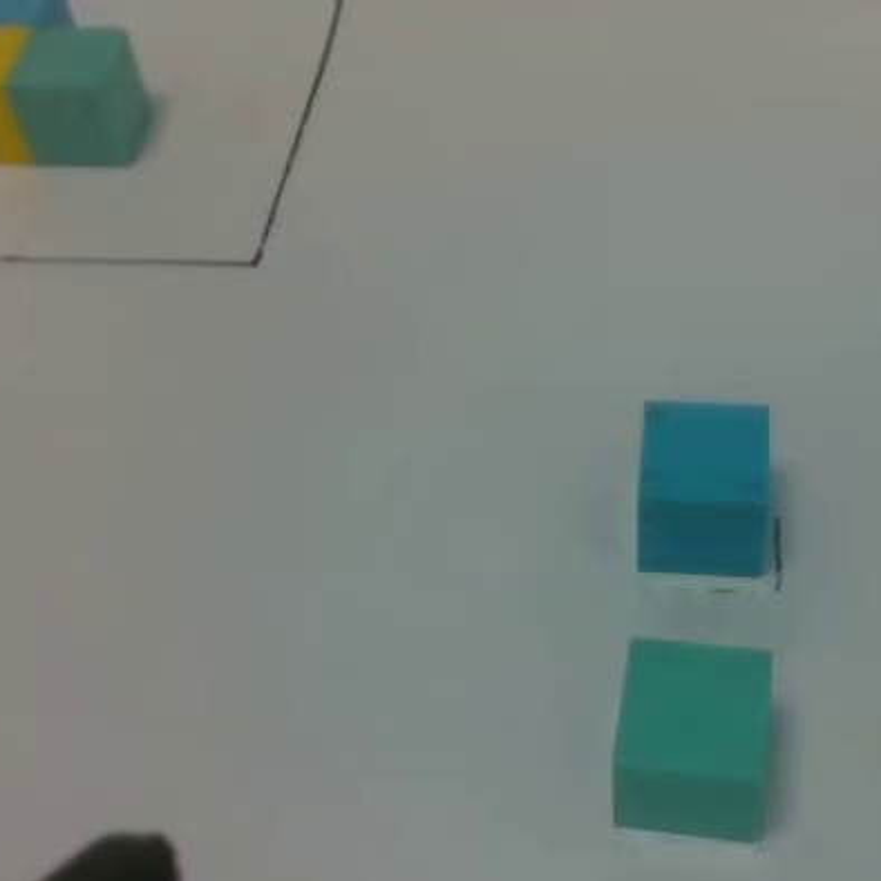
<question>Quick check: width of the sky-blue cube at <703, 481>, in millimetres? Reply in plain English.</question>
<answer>40 millimetres, roughly.</answer>
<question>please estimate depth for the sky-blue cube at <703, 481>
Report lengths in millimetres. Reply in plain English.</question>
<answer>Depth: 416 millimetres.</answer>
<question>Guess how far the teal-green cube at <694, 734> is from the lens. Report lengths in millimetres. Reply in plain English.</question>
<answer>Estimated at 367 millimetres.</answer>
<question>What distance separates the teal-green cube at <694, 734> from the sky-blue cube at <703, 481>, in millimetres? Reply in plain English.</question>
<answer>About 86 millimetres.</answer>
